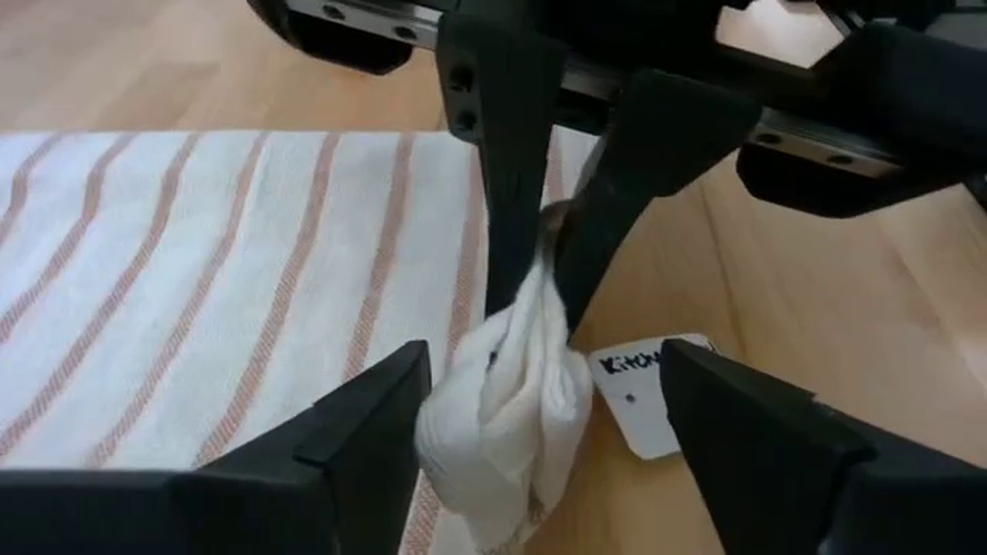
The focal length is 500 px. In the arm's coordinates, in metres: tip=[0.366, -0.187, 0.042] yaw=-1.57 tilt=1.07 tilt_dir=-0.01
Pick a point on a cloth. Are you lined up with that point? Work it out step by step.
Cloth: at (505, 410)
Where the gripper would land if it went straight down: (543, 369)
Error right in the image ≈ -0.009 m
Error up in the image ≈ -0.011 m
Image right, in the arm's axes = (cos(yaw), sin(yaw)) = (cos(-1.57), sin(-1.57)) = (0.001, -1.000)
Image up, in the arm's axes = (-sin(yaw), cos(yaw)) = (1.000, 0.001)
Move = error right × image right + error up × image up = -0.009 × (0.001, -1.000) + (-0.011) × (1.000, 0.001) = (-0.011, 0.009) m
Target = tip + move = (0.366, -0.187) + (-0.011, 0.009) = (0.355, -0.178) m
Distance to move = √((-0.011)² + 0.009²) = 0.014 m
Lined up (within 0.02 m)? 0.014 < 0.02, so yes
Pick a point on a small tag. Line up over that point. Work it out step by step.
Small tag: at (625, 364)
Where the gripper would land if it went straight down: (543, 369)
Error right in the image ≈ 0.032 m
Error up in the image ≈ 0.029 m
Image right, in the arm's axes = (cos(yaw), sin(yaw)) = (cos(-1.57), sin(-1.57)) = (0.001, -1.000)
Image up, in the arm's axes = (-sin(yaw), cos(yaw)) = (1.000, 0.001)
Move = error right × image right + error up × image up = 0.032 × (0.001, -1.000) + 0.029 × (1.000, 0.001) = (0.029, -0.032) m
Target = tip + move = (0.366, -0.187) + (0.029, -0.032) = (0.395, -0.219) m
Distance to move = √(0.029² + (-0.032)²) = 0.043 m
Lined up before moving (within 0.02 m)? 0.043 ≥ 0.02, so no
